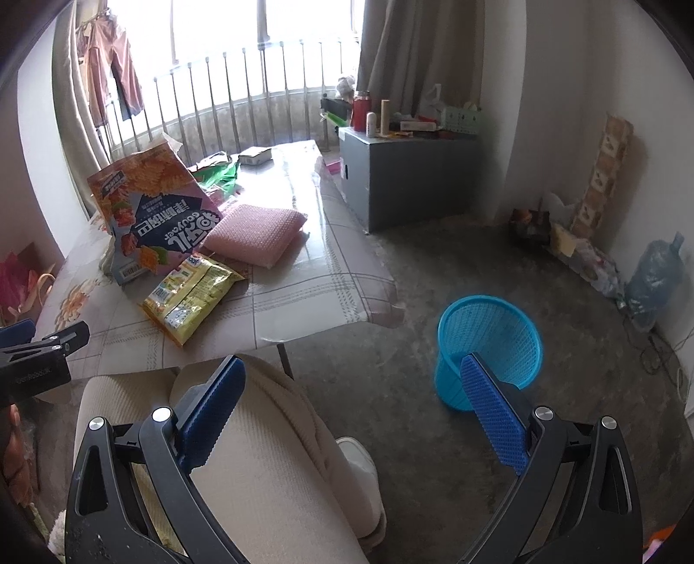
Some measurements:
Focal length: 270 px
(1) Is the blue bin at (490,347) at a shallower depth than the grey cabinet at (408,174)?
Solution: yes
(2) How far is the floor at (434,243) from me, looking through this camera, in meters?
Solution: It's about 1.081 m away.
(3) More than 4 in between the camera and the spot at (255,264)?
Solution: yes
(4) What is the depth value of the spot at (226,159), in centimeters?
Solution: It's roughly 55.0 cm from the lens.
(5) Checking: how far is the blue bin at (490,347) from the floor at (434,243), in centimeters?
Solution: Somewhere around 56.8 cm.
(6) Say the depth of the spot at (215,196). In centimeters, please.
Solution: It's roughly 34.1 cm from the lens.
